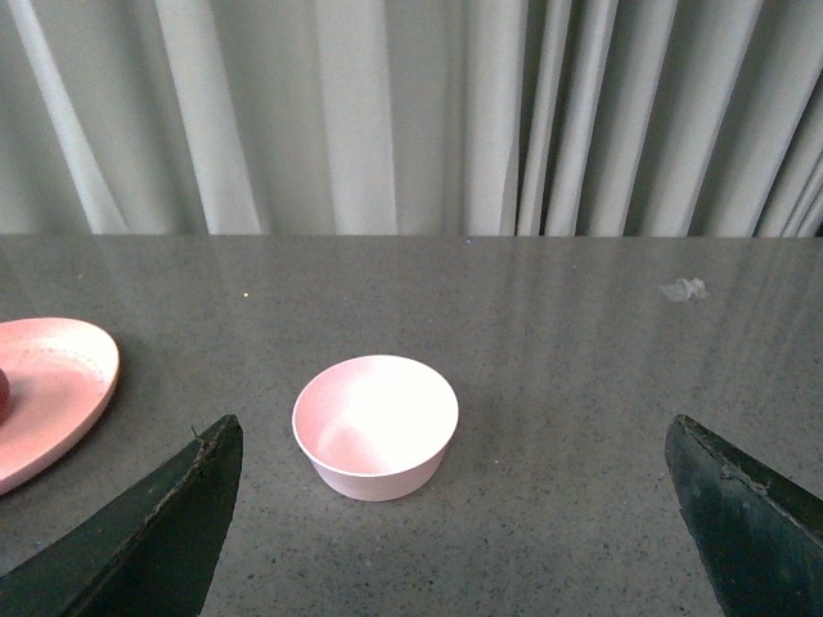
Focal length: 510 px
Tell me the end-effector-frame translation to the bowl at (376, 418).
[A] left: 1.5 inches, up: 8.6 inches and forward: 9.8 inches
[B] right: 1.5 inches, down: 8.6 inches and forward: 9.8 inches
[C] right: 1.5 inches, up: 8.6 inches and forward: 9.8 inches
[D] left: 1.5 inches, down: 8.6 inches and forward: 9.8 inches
D
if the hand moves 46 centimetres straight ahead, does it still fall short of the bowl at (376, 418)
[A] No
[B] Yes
A
